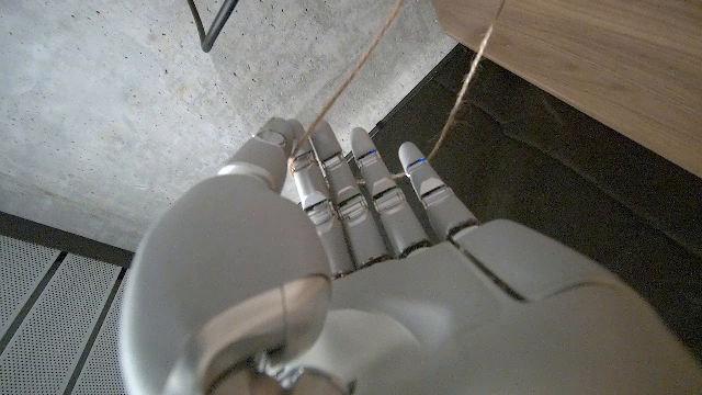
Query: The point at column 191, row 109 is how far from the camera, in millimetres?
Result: Looks like 809 millimetres.
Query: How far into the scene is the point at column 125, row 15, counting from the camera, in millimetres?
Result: Roughly 630 millimetres.
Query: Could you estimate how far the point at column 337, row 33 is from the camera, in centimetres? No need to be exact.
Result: 76 centimetres.
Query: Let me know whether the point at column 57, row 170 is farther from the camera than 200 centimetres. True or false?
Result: false
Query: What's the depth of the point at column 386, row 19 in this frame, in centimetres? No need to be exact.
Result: Depth: 74 centimetres.
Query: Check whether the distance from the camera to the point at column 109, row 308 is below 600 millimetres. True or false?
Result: false
